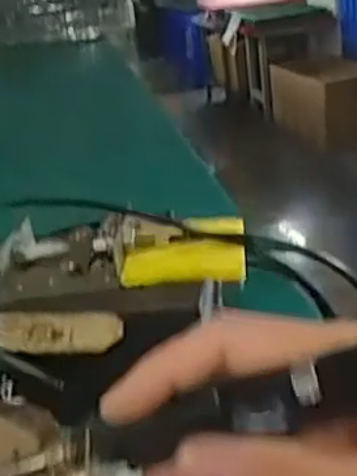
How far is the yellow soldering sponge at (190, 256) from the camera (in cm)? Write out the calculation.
Edge pixels: (121, 264), (246, 259)
Actual size ≈ 6.8 cm
Size in pixels = √((246 - 121)² + (264 - 259)²) = 125 px
Focal length ≈ 770 px
Depth = focal length × actual size / size in pixels = 770 × 6.8 / 125 = 41.9 cm
